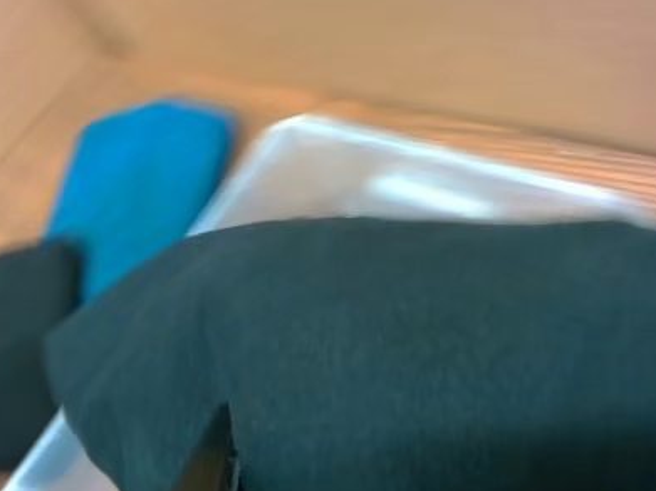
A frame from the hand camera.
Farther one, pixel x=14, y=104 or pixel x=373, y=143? Pixel x=14, y=104.
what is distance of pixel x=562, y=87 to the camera 19.1 inches.
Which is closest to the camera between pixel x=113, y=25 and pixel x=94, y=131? Pixel x=94, y=131.
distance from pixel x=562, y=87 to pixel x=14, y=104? 31.1 inches.
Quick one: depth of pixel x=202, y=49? 30.3 inches.
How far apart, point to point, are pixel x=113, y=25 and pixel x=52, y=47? 4.2 inches.
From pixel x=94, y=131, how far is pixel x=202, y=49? 7.9 inches.
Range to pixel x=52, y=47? 33.1 inches.
